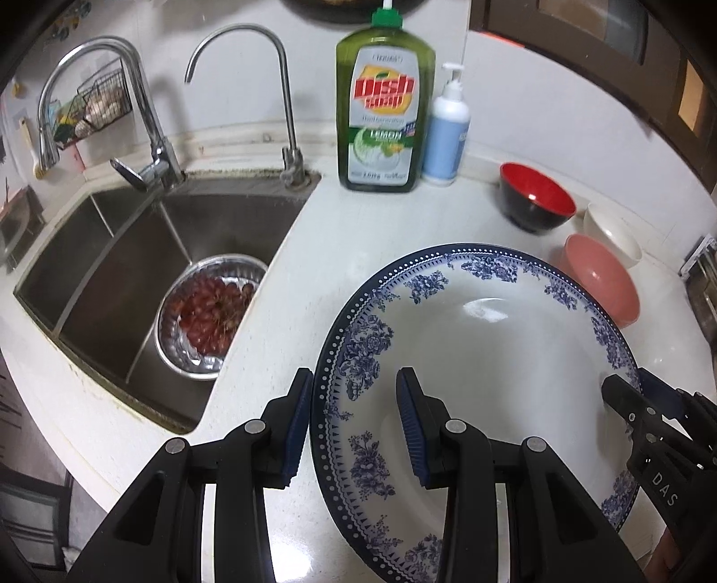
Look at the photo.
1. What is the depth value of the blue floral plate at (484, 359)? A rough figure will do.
16 cm.
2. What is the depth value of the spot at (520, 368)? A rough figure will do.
16 cm.
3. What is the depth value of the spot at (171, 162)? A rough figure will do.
38 cm.
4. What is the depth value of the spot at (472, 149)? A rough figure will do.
36 cm.
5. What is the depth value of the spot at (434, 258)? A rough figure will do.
17 cm.
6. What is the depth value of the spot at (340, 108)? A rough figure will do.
26 cm.
